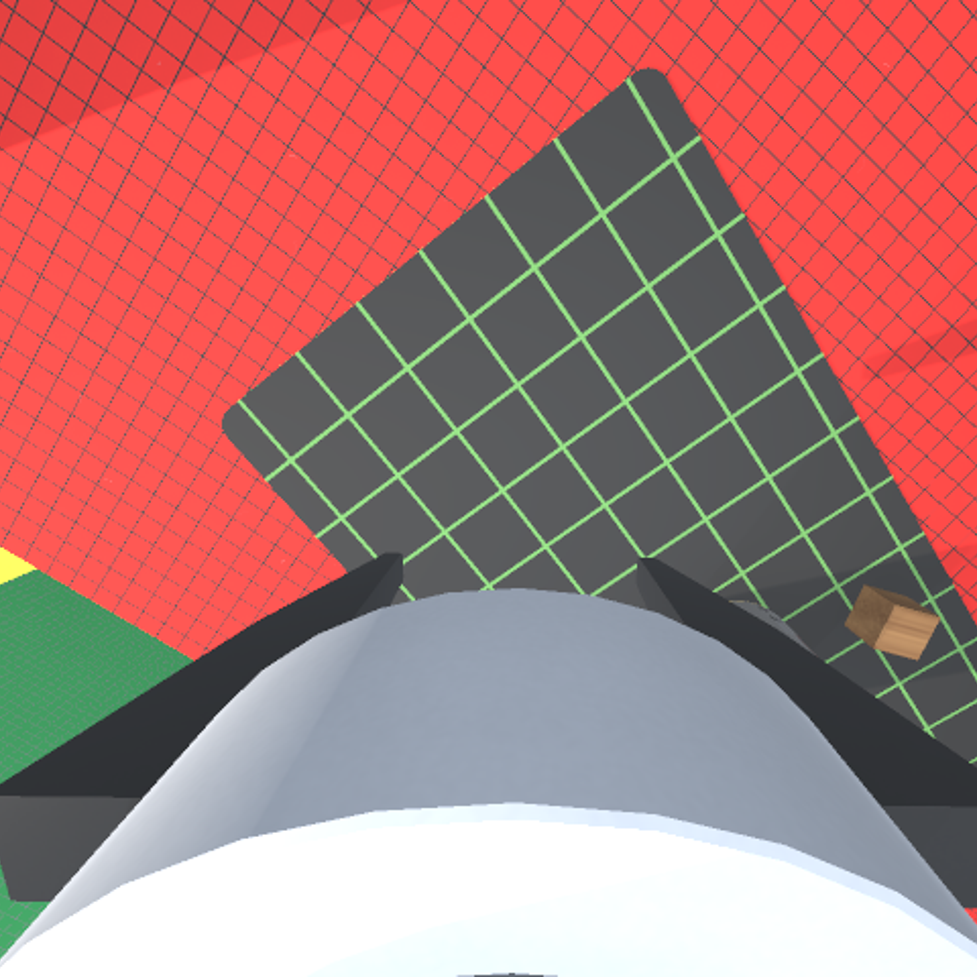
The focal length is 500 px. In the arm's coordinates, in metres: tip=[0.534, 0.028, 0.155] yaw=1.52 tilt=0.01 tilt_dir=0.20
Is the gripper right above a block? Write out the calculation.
Block: at (892, 621)
Where the gripper would land: (521, 486)
Gap right in the image ≈ 0.187 m
Gap up in the image ≈ -0.060 m
Image right, in the arm's axes = (cos(yaw), sin(yaw)) = (cos(1.52), sin(1.52)) = (0.051, 0.999)
Image up, in the arm's axes = (-sin(yaw), cos(yaw)) = (-0.999, 0.051)
Move = gap right · image right + gap up · image up = 0.187 · (0.051, 0.999) + (-0.060) · (-0.999, 0.051) = (0.069, 0.184) m
Goal = tip + move = (0.534, 0.028) + (0.069, 0.184) = (0.603, 0.212) m
Length of the move = √(0.069² + 0.184²) = 0.197 m
Lined up (within 0.02 m)? 0.197 ≥ 0.02, so no
